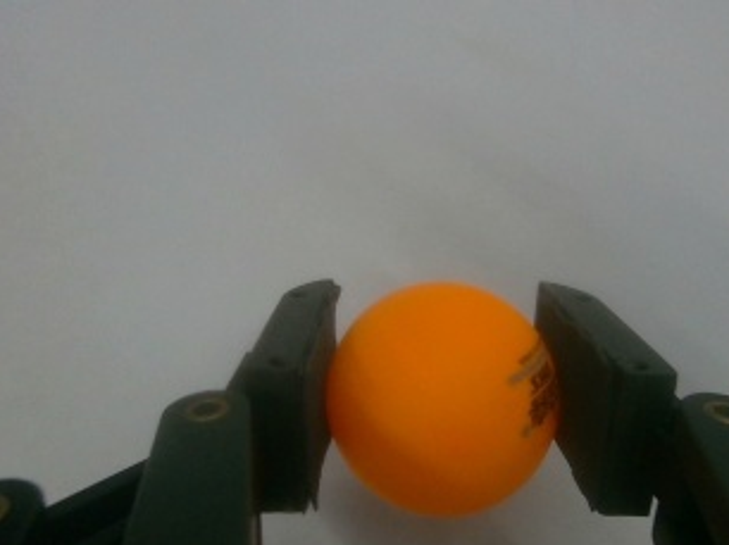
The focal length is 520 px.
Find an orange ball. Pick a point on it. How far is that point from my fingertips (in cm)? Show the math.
Where the fingertips would meet: pixel (428, 315), depth ≈ 11.2 cm
Orange ball: pixel (441, 377), depth ≈ 7.5 cm
Ahead = object depth - fingertip depth = 7.5 - 11.2 = -3.7 cm
Right of the fingertips ≈ -0.1 cm
Down from the fingertips ≈ 0.7 cm
Total distance = sqrt(ahead^2 + right^2 + down^2) = sqrt((-3.7)^2 + (-0.1)^2 + 0.7^2) = 3.8 cm
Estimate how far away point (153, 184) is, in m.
0.163
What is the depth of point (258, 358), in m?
0.074
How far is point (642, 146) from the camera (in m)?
0.168
